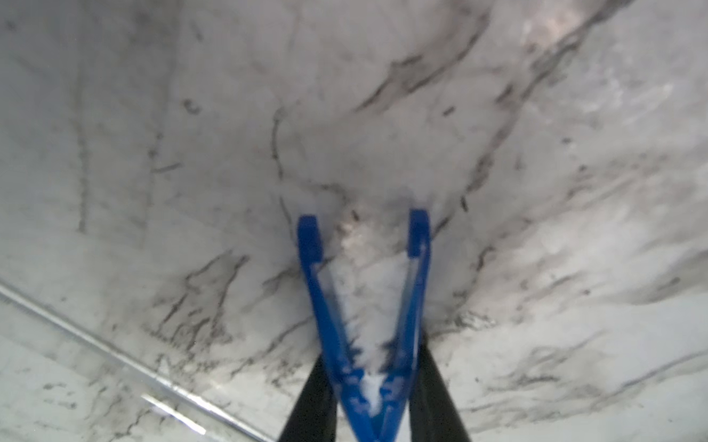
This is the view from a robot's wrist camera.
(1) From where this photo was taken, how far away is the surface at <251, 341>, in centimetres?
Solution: 10
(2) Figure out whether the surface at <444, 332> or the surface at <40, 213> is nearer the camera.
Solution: surface at <40, 213>
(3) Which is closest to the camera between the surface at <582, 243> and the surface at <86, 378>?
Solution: surface at <582, 243>
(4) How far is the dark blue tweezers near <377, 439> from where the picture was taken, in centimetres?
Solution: 10
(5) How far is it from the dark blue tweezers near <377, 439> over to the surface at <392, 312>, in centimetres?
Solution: 4
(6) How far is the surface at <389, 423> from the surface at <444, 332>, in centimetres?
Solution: 3
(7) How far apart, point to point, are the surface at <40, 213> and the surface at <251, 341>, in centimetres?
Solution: 5
